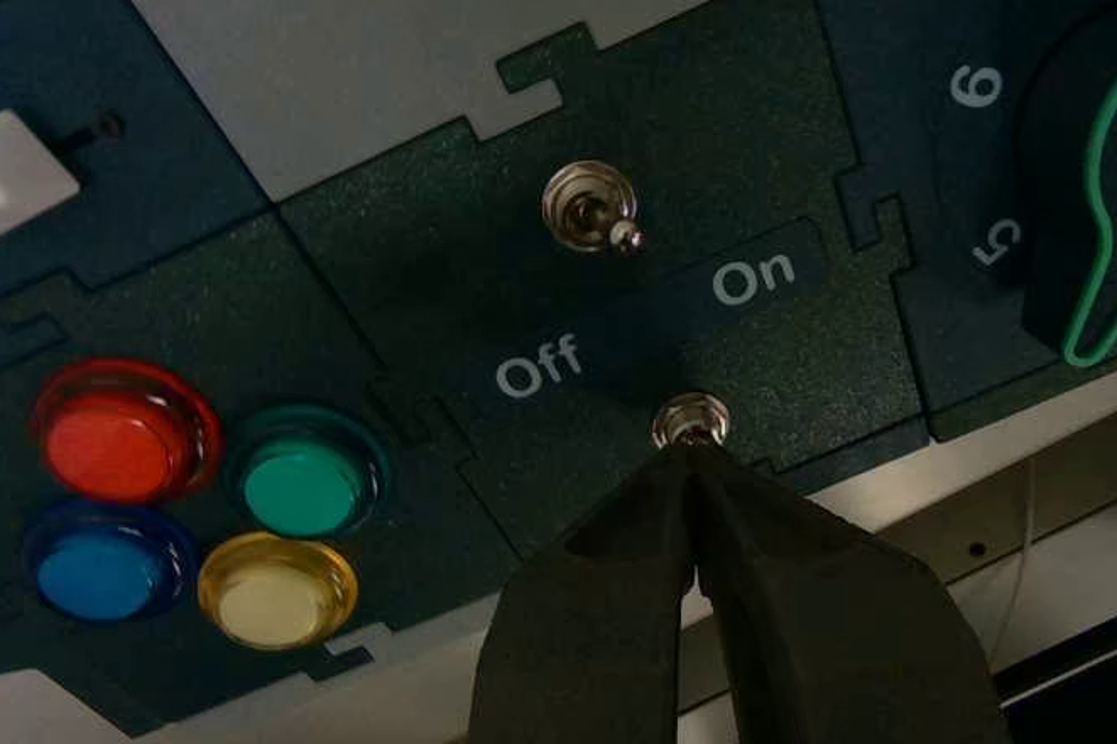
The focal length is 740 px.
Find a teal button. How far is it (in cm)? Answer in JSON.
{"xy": [305, 477], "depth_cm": 14.4}
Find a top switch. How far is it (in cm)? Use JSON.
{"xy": [0, 178], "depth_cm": 10.7}
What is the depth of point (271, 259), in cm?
13.2
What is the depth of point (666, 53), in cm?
12.4
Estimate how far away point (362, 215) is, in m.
0.13
